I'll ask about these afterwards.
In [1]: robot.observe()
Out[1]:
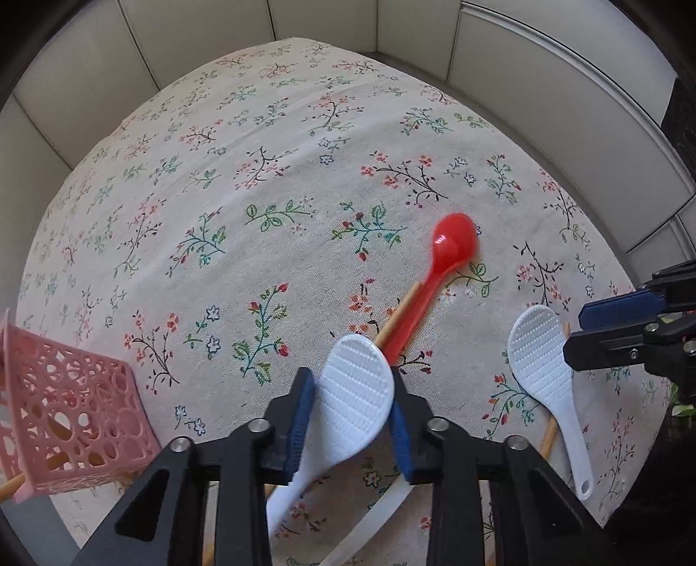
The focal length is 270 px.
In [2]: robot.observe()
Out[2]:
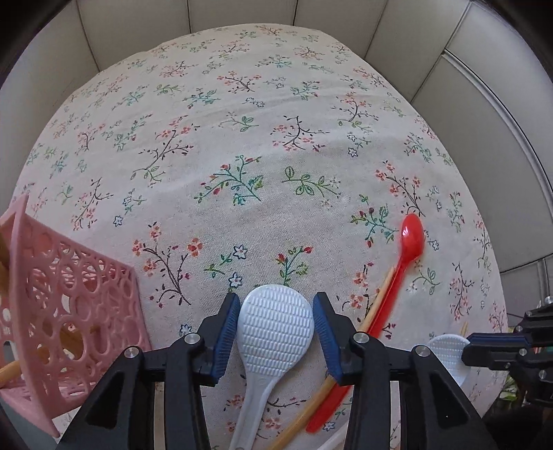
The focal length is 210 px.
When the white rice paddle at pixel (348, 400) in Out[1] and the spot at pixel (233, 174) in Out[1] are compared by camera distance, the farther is the spot at pixel (233, 174) in Out[1].
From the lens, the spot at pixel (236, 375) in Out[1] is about 13 cm away.
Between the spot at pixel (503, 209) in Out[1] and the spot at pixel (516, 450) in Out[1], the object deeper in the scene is the spot at pixel (503, 209) in Out[1].
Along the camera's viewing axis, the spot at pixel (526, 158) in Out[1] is 18 cm out.
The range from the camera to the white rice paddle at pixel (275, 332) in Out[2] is 11 cm.
